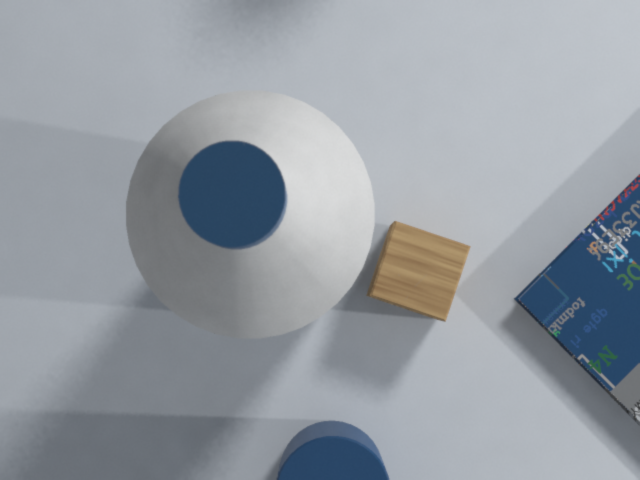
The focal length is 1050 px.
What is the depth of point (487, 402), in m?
0.600
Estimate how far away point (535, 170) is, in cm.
60.6
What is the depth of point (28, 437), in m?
0.599
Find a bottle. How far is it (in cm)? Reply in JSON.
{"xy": [250, 214], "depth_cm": 29.3}
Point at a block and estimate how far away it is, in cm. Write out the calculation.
Location: (418, 271)
Opposite edges: (379, 257), (457, 284)
Size in pixels = √((457 - 379)² + (284 - 257)²) = 83 px
Physical size ≈ 4.4 cm
Depth = focal length · physical size / size in pixels = 1050 · 4.4 / 83 = 55.7 cm
